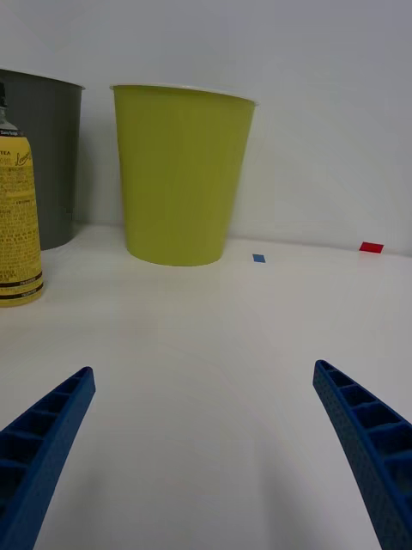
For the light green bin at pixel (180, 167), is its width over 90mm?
Yes
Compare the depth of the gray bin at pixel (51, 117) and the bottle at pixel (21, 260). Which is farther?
The gray bin
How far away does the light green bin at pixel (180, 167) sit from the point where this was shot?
About 432mm
